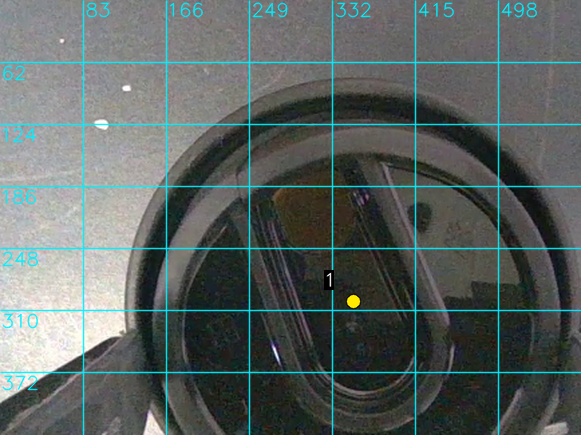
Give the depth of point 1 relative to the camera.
3.6 inches
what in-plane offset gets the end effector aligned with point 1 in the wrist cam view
left: 0.0 inches, up: 0.5 inches
